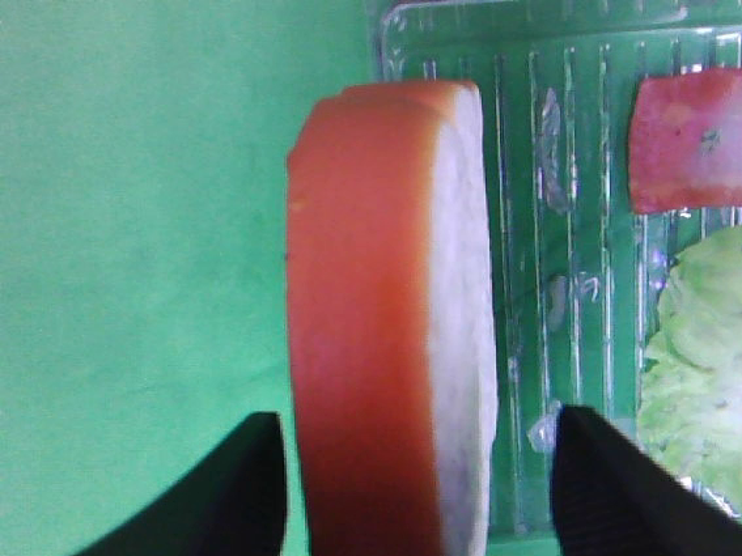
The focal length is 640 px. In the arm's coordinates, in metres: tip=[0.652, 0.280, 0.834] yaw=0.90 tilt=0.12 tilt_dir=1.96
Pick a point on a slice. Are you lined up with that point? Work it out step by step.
Slice: pixel (393, 353)
Going straight down, the gripper lands at: (416, 455)
Error right in the image ≈ -0.005 m
Error up in the image ≈ 0.034 m
Image right, in the arm's axes = (cos(yaw), sin(yaw)) = (cos(0.90), sin(0.90)) = (0.622, 0.783)
Image up, in the arm's axes = (-sin(yaw), cos(yaw)) = (-0.783, 0.622)
Move = error right × image right + error up × image up = -0.005 × (0.622, 0.783) + 0.034 × (-0.783, 0.622) = (-0.030, 0.017) m
New position = tip + move = (0.652, 0.280) + (-0.030, 0.017) = (0.622, 0.297) m
Distance to move = √((-0.030)² + 0.017²) = 0.034 m
Lined up (within 0.02 m)? 0.034 ≥ 0.02, so no
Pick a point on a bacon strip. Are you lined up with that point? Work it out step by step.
Bacon strip: pixel (733, 138)
Going straight down, the gripper lands at: (416, 455)
Error right in the image ≈ 0.108 m
Error up in the image ≈ 0.057 m
Image right, in the arm's axes = (cos(yaw), sin(yaw)) = (cos(0.90), sin(0.90)) = (0.622, 0.783)
Image up, in the arm's axes = (-sin(yaw), cos(yaw)) = (-0.783, 0.622)
Move = error right × image right + error up × image up = 0.108 × (0.622, 0.783) + 0.057 × (-0.783, 0.622) = (0.023, 0.120) m
New position = tip + move = (0.652, 0.280) + (0.023, 0.120) = (0.675, 0.400) m
Distance to move = √(0.023² + 0.120²) = 0.122 m
Lined up (within 0.02 m)? 0.122 ≥ 0.02, so no
